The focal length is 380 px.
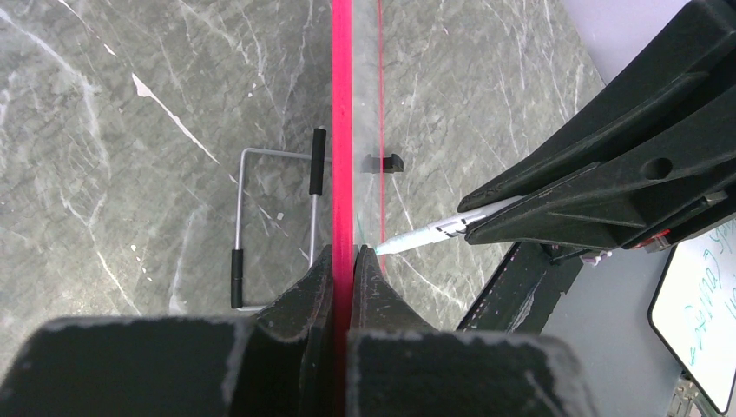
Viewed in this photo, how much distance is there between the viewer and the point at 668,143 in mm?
138

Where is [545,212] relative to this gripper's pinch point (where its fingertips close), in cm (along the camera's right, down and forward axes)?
(8.6, -1.7, 1.8)

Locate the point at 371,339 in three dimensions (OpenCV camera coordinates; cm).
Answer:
(0.0, 1.1, 3.3)

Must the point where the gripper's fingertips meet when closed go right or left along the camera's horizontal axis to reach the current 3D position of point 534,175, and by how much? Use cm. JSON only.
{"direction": "right", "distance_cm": 8.3}

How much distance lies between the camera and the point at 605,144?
0.529ft

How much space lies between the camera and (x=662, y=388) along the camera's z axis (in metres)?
0.685

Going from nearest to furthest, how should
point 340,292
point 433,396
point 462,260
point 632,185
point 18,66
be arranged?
point 433,396, point 340,292, point 632,185, point 18,66, point 462,260

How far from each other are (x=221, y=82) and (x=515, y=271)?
437 mm

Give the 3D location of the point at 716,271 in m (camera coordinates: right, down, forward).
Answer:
(0.768, 0.133, 0.814)

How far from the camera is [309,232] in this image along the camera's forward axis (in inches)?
15.16

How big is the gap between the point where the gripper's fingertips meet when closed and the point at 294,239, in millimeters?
237

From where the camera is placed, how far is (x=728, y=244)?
85.1 cm

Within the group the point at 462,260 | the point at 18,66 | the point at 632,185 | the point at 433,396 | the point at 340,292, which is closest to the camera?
the point at 433,396

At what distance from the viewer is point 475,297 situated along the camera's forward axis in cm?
48.7

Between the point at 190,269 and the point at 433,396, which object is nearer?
the point at 433,396

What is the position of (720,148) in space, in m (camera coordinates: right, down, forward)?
(0.121, -0.021, 0.127)

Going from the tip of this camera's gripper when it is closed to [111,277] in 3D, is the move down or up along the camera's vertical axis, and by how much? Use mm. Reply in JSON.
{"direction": "down", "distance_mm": 37}

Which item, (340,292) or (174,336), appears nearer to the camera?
(174,336)

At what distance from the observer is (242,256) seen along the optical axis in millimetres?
350

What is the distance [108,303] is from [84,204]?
0.082m

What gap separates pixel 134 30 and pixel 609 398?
80.7cm

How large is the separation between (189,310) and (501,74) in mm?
496

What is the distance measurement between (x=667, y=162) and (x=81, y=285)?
0.380m

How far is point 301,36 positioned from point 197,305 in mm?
287

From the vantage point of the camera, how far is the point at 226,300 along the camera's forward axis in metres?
0.343

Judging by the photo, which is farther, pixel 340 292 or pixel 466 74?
pixel 466 74

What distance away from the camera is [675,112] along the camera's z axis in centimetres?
15.1
